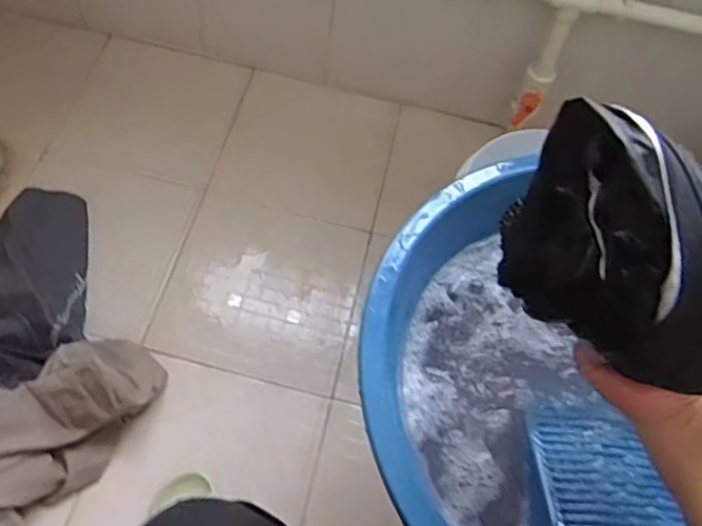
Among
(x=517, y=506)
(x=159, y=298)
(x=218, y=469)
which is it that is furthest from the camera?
(x=159, y=298)

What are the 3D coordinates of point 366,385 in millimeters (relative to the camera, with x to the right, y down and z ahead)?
(12, 104, 552)

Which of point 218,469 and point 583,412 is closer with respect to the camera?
point 583,412

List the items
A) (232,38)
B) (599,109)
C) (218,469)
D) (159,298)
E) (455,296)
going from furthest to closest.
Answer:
1. (232,38)
2. (159,298)
3. (218,469)
4. (455,296)
5. (599,109)

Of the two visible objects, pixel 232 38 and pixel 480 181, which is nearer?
pixel 480 181

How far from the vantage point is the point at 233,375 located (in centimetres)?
97.1

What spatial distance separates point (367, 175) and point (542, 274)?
2.445 feet

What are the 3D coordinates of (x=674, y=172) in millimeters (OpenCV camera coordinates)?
(194, -55, 392)

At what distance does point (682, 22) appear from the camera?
927mm

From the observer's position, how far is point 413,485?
1.747ft

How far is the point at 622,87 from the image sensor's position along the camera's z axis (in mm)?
1038

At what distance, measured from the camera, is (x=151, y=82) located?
124.6 cm

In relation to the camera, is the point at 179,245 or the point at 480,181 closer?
the point at 480,181

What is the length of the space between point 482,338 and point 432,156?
1.792 feet

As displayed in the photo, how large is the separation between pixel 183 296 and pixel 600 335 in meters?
0.744

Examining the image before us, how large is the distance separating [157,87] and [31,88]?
0.243 metres

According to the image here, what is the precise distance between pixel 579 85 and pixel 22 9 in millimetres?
1061

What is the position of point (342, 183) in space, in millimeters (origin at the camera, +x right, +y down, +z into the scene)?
(-17, -145, 1148)

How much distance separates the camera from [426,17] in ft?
3.472

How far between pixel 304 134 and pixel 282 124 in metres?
0.049

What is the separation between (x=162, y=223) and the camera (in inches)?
42.71

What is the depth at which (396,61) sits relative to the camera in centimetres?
114.2

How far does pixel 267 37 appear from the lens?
1.193 meters
